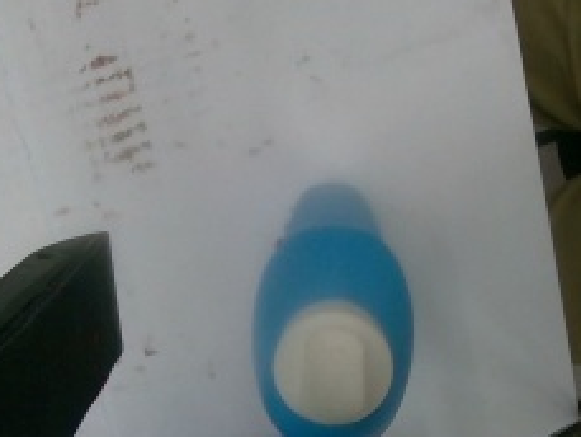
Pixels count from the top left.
Width-wise, the white cap @ (333, 356) comes in at 3.1 centimetres.
The camera depth at the blue bottle @ (333, 303) is 15.0 centimetres.
The white cap @ (333, 356) is at a depth of 14.2 centimetres.
